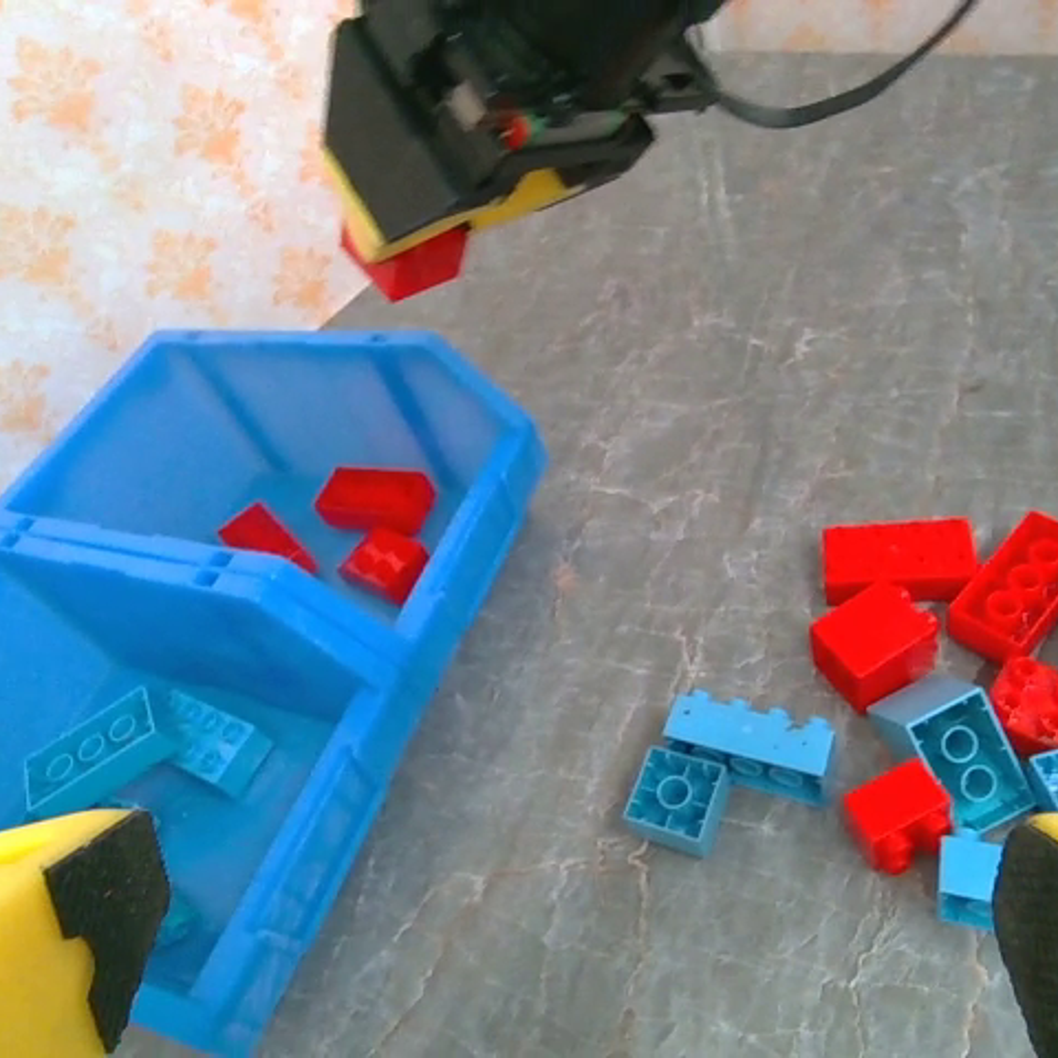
> In 'from the camera, the small teal brick at pixel (102, 754) is on the ___ of the red lego at pixel (1003, 616)', which option is incorrect, right or left?
Right.
> A pointer held at the red lego at pixel (1003, 616) should indicate the small teal brick at pixel (102, 754). Which way in the image does it aim horizontally, left or right?
Left.
